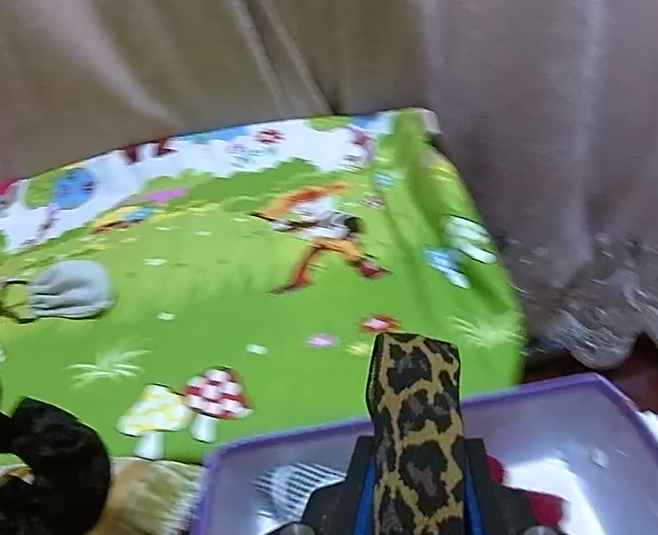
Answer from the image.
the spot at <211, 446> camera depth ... 300 millimetres
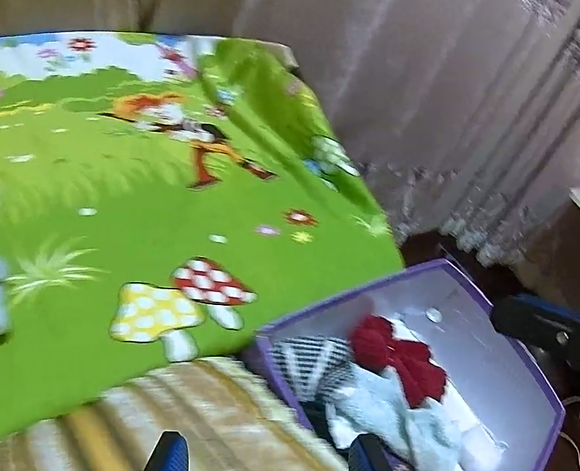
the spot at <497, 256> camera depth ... 1747 millimetres
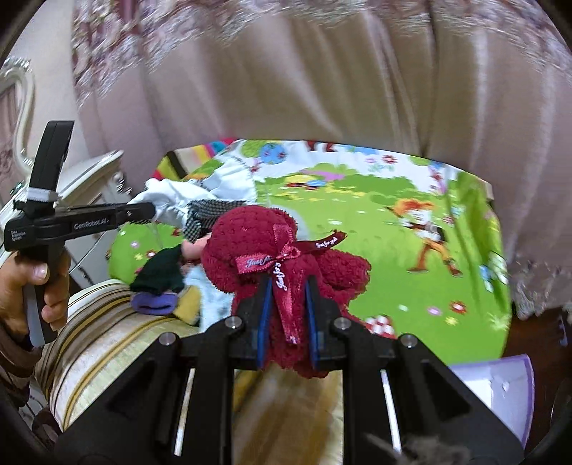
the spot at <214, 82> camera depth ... 596 millimetres
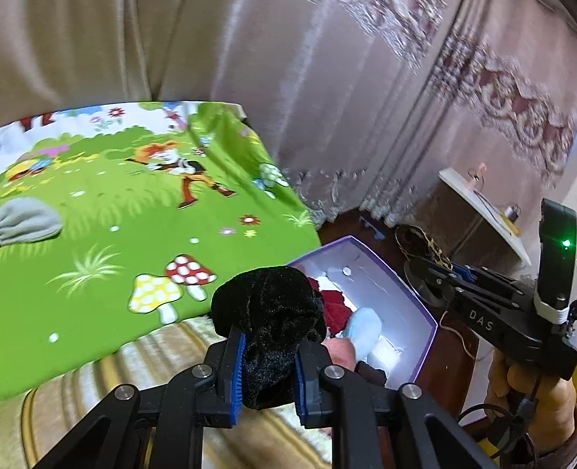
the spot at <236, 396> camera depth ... 68 millimetres
